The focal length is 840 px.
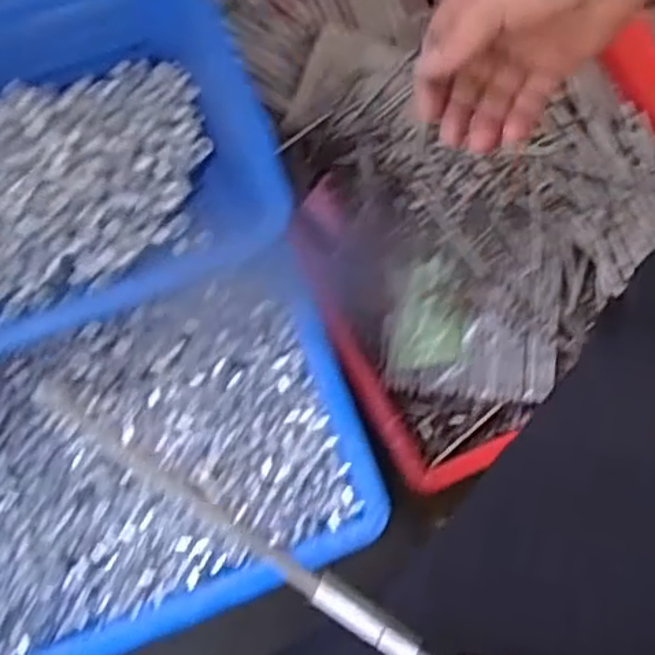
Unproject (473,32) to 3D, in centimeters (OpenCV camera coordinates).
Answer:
(7.3, -14.8, 41.1)

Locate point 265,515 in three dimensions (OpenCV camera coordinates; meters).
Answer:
(-0.040, 0.127, 0.579)

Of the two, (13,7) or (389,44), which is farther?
(389,44)

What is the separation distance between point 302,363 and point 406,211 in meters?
0.145

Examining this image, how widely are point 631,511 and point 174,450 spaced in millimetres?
327

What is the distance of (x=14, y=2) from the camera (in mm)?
577

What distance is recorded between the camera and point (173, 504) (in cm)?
59.0

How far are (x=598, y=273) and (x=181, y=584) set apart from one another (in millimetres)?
370

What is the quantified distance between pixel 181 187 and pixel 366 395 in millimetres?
202

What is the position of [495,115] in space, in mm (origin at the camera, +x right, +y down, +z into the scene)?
(95, -119, 462)

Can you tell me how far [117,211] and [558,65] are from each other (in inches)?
12.54

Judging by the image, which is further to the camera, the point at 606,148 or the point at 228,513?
the point at 606,148

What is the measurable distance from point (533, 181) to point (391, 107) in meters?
0.128

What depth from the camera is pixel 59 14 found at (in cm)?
58.8

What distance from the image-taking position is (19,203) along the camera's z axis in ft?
1.937

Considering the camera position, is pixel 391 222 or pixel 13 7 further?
pixel 391 222

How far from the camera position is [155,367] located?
60.6 centimetres

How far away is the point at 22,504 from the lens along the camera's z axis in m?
0.602

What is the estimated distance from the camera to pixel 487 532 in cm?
39.0

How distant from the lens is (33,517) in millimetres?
599

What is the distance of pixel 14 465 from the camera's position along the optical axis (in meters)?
0.610
